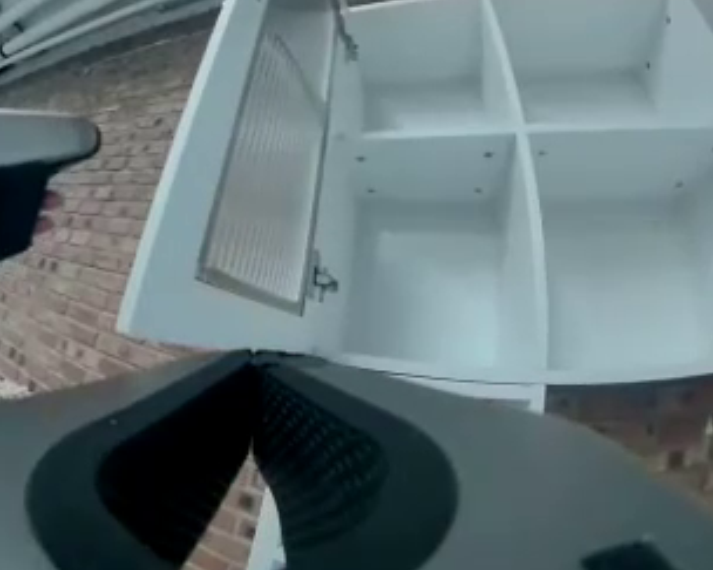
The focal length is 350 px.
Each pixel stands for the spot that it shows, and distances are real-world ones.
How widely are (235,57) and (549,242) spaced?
650mm

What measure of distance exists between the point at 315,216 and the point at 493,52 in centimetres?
44.4

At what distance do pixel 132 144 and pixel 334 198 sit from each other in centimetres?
95.6

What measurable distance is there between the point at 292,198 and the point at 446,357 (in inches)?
16.88

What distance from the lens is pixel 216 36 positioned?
225mm

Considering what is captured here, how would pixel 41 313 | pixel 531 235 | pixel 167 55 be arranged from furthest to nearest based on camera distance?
pixel 167 55 → pixel 41 313 → pixel 531 235

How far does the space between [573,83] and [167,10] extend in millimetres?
1722

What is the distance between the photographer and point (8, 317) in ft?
3.138

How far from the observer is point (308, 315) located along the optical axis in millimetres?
463

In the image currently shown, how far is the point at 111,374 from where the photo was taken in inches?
33.60

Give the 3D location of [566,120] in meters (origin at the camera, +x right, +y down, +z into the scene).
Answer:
(0.482, -0.323, 0.715)

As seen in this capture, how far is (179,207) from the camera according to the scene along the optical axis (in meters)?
0.207

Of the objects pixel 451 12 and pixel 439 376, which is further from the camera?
pixel 451 12

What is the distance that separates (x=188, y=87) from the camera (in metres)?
1.032

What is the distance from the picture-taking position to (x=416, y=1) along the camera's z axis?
0.559 metres

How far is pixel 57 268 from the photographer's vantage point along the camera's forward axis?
0.962 metres

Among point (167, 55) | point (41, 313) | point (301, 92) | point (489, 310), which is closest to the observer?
point (301, 92)

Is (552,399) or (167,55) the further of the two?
(167,55)

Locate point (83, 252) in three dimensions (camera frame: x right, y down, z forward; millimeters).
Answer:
(-890, -60, 954)

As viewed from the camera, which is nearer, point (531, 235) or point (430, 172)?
point (531, 235)

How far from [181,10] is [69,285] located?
1345 millimetres

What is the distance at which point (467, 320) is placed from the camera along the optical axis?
2.208 ft

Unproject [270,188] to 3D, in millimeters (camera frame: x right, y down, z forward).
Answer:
(-82, -93, 333)
